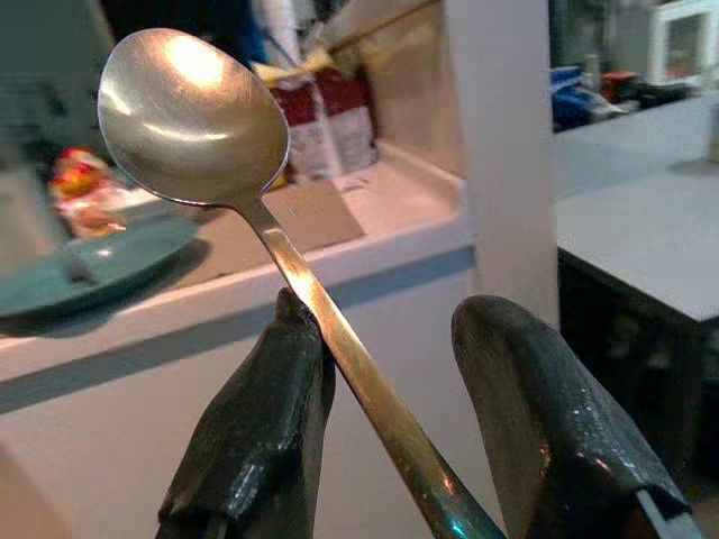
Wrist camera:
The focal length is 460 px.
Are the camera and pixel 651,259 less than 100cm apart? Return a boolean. True
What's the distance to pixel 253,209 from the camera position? 12.3cm.
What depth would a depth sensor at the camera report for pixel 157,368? 44.8cm.
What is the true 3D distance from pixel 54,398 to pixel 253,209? 44.1cm.
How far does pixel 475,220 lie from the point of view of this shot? 43.6cm.
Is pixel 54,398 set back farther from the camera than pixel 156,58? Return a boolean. True
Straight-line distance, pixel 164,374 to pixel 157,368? 0.9cm.
